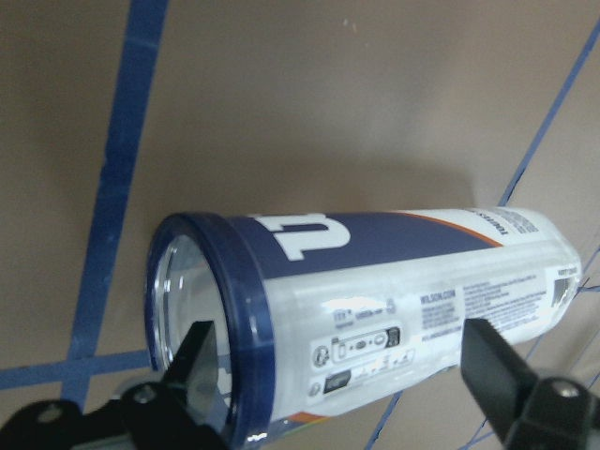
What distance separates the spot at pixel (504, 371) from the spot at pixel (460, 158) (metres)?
I get 0.153 metres.
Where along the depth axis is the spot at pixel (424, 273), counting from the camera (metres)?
It's roughly 0.161 metres from the lens.
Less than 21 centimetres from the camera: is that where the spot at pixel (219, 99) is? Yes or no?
Yes
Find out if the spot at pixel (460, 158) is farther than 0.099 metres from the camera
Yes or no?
Yes
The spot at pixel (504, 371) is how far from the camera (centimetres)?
It's roughly 11.2 centimetres from the lens.
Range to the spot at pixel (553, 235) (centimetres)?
I'd estimate 22.7 centimetres.
